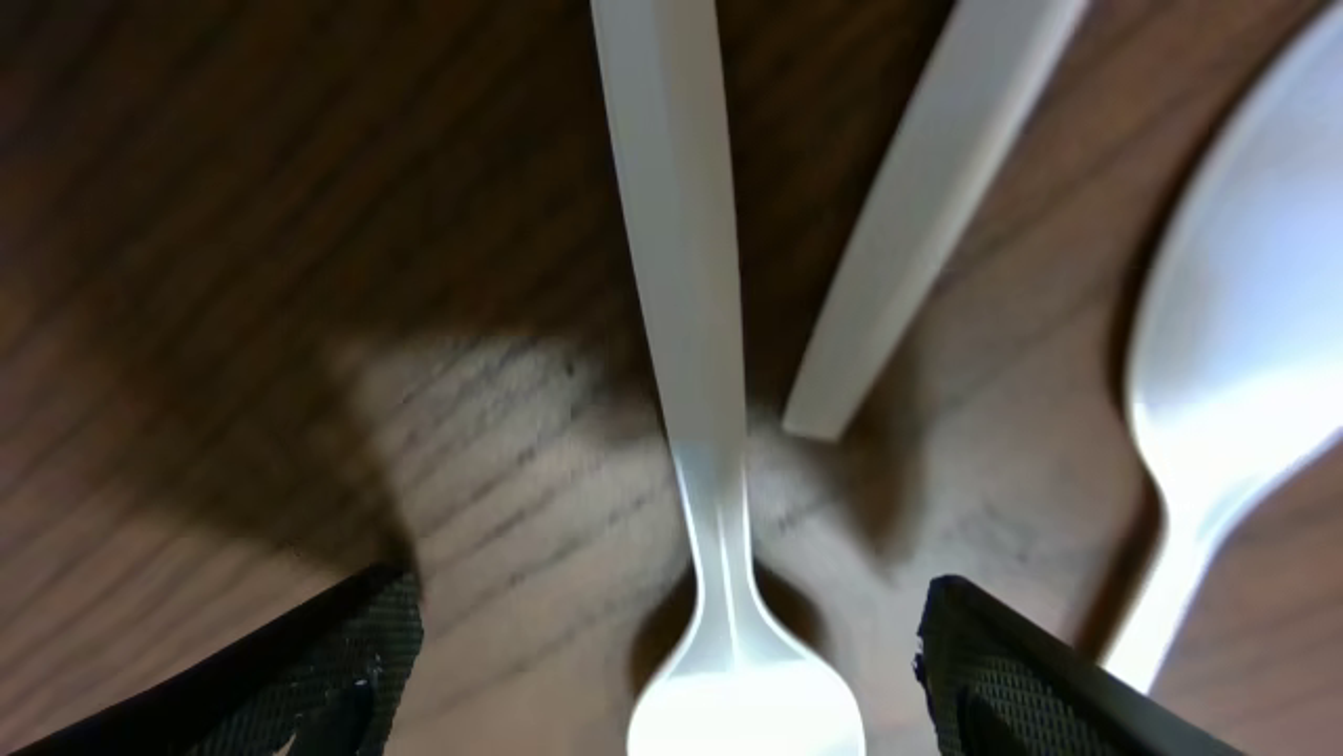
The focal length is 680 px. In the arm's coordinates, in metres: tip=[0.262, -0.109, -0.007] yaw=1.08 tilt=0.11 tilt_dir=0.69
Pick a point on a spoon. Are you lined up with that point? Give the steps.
Spoon: at (1239, 332)
Going straight down, the gripper lands at: (659, 586)
Error right in the picture: about 0.073 m
Error up in the picture: about 0.040 m
Picture right, in the arm's axes = (cos(yaw), sin(yaw)) = (cos(1.08), sin(1.08)) = (0.471, 0.882)
Picture up, in the arm's axes = (-sin(yaw), cos(yaw)) = (-0.882, 0.471)
Move = error right * picture right + error up * picture up = 0.073 * (0.471, 0.882) + 0.040 * (-0.882, 0.471) = (-0.001, 0.083) m
Goal = tip + move = (0.262, -0.109) + (-0.001, 0.083) = (0.261, -0.026) m
Length of the move = sqrt((-0.001)^2 + 0.083^2) = 0.083 m
Lined up (within 0.02 m)? 0.083 >= 0.02, so no
